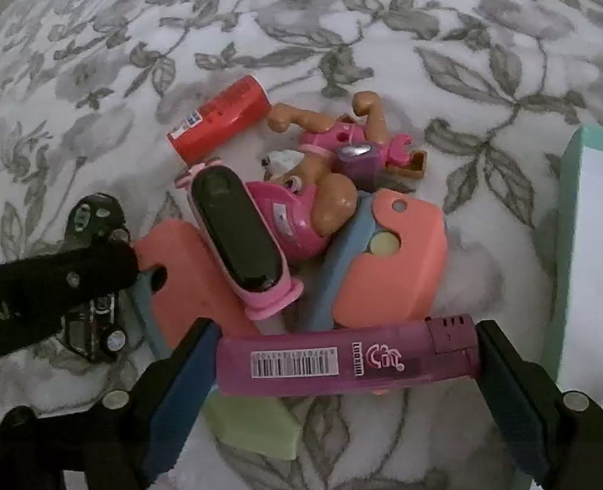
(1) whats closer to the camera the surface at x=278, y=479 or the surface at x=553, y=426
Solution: surface at x=553, y=426
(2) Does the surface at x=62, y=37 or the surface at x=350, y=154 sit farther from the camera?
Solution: surface at x=62, y=37
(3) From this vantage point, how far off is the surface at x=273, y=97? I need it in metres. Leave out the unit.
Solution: 0.192
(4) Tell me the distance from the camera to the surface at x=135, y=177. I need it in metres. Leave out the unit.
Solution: 0.193
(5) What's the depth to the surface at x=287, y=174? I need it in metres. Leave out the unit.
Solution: 0.136
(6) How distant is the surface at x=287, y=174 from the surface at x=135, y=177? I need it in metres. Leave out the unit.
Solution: 0.104
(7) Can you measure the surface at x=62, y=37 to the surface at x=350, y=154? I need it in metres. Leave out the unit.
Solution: 0.373
